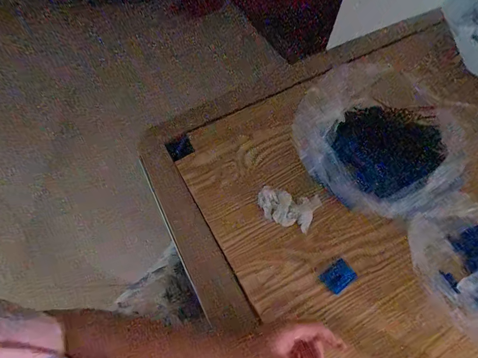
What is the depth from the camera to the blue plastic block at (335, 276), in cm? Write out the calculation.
Opposite edges: (326, 287), (349, 266)
Actual span across the line of sight ≈ 4.6 cm
Span in the image = √((349 - 326)² + (287 - 266)²) = 31 px
Focal length ≈ 310 px
Distance from the camera = focal length · actual span / span in the image = 310 · 4.6 / 31 = 46.0 cm
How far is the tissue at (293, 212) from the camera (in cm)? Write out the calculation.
Opposite edges: (257, 195), (313, 215)
Actual span across the line of sight ≈ 9.4 cm
Span in the image = √((313 - 257)² + (215 - 195)²) = 59 px
Distance from the camera = focal length · actual span / span in the image = 310 · 9.4 / 59 = 49.4 cm
